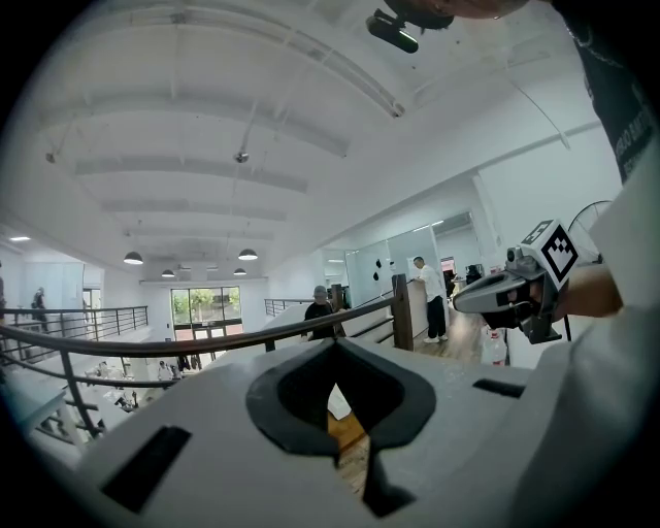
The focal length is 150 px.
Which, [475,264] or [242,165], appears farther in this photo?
[475,264]

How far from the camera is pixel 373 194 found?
2.231 m

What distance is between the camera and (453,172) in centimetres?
132.3

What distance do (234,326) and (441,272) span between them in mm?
8244

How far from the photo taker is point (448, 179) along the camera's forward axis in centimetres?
139.8

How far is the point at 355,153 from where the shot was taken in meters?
2.505

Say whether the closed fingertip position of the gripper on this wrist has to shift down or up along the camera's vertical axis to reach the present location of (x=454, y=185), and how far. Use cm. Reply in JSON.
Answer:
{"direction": "up", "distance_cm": 100.3}

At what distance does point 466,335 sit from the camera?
7.369 feet

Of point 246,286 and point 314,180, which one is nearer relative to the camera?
point 314,180

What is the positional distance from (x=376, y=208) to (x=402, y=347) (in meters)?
1.961

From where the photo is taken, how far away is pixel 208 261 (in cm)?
571.2

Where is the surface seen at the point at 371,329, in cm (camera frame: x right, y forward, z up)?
(40.3, 146.4, -67.2)

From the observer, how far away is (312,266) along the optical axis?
413.5cm

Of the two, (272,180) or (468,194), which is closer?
(468,194)

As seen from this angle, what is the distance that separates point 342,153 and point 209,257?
6619 millimetres

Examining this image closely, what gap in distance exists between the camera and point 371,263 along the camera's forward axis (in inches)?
189.93

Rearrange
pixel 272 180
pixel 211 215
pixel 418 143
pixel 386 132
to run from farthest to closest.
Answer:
pixel 211 215 > pixel 272 180 > pixel 386 132 > pixel 418 143

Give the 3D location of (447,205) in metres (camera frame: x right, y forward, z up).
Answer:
(2.234, 2.514, 1.103)

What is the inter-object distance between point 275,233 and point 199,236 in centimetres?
280.0

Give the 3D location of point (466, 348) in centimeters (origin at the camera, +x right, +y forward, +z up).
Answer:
(214.5, 182.5, -136.2)

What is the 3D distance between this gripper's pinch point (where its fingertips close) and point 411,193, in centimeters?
215.1

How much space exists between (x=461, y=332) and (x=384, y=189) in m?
3.145

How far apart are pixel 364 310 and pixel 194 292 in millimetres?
7723

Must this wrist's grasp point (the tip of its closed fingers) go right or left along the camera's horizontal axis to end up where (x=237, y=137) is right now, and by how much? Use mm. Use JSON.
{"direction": "left", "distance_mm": 1637}

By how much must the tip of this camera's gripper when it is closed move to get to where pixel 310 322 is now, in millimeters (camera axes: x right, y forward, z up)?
(-155, 957, -374)

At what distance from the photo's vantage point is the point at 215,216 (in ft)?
13.266

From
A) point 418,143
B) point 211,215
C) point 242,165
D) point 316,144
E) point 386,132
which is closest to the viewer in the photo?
point 418,143
